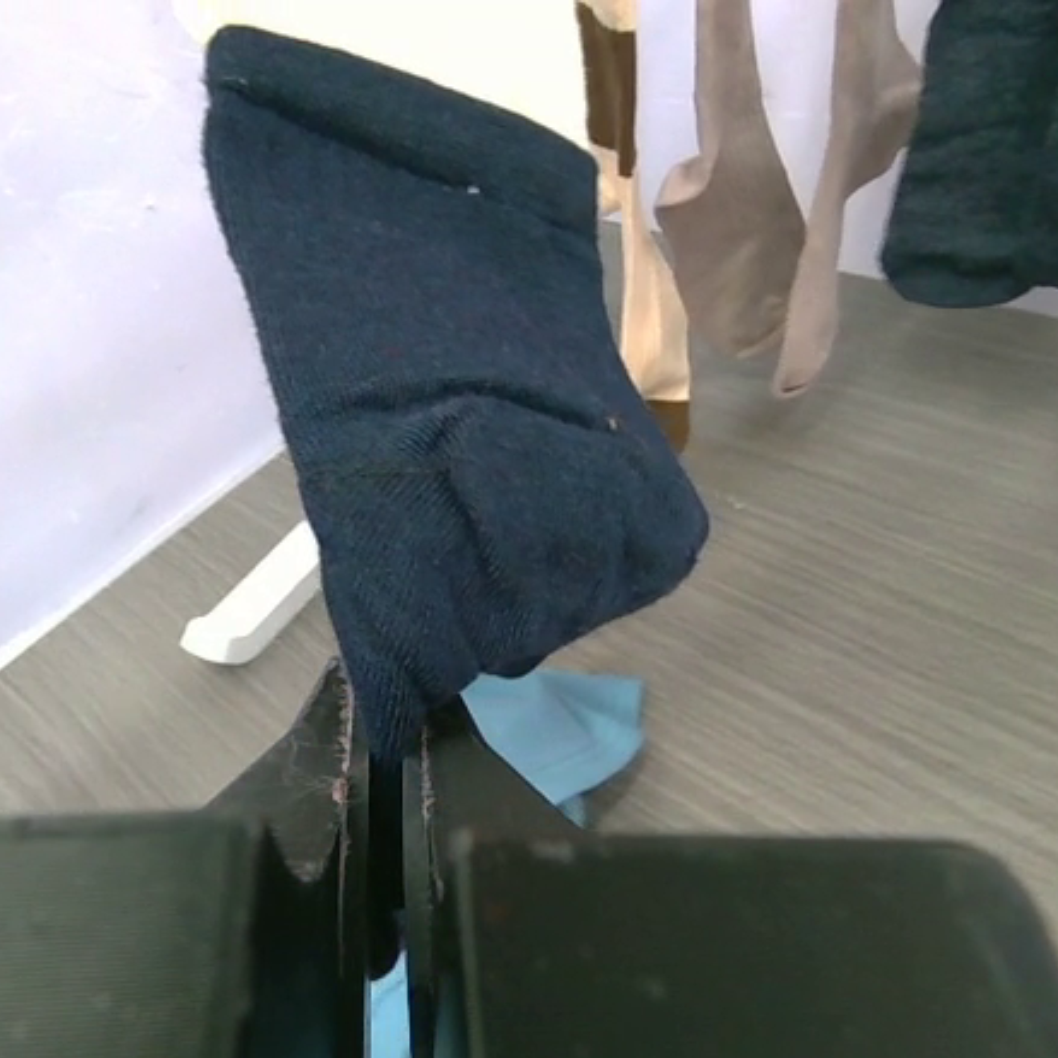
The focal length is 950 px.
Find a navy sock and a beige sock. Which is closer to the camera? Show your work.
Navy sock: at (502, 504), depth ≈ 11.5 cm
Beige sock: at (878, 78), depth ≈ 42.4 cm
Depths: 11.5 < 42.4
Answer: navy sock
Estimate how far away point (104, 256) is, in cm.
57.8
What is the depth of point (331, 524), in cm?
10.7
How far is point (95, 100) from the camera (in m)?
0.537
